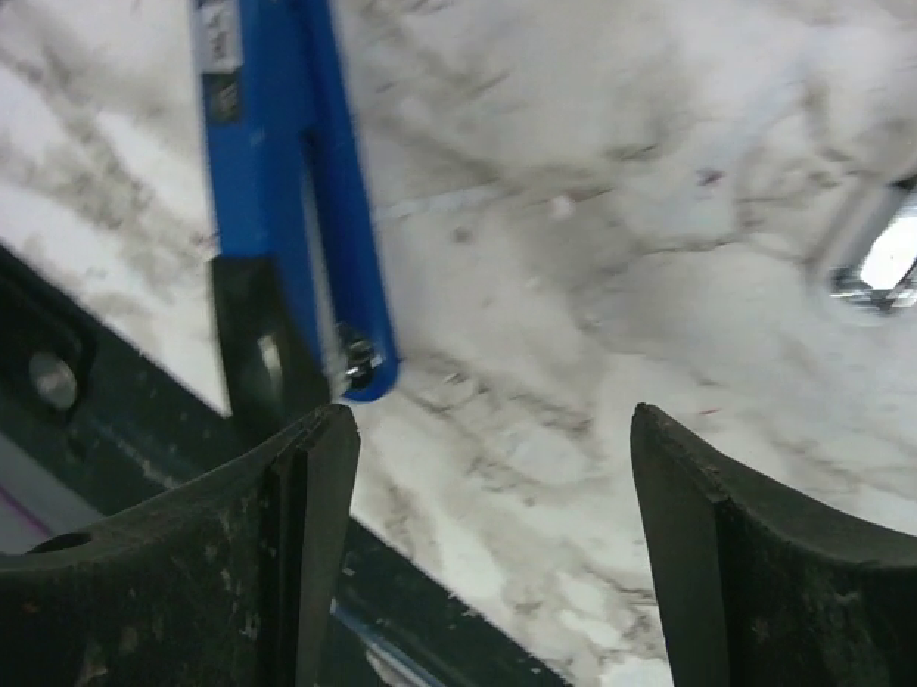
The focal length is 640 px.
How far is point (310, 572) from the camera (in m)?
0.117
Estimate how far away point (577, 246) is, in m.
0.211
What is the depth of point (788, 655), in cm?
6.4
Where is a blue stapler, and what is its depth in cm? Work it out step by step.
Position in the image: (308, 351)
Endpoints: (214, 206), (362, 180)
Span in the image = √((362 − 214)² + (206 − 180)²) = 150 px
Physical span ≈ 5.1 cm
Depth = focal length × physical span ÷ span in the image = 640 × 5.1 ÷ 150 = 21.8 cm
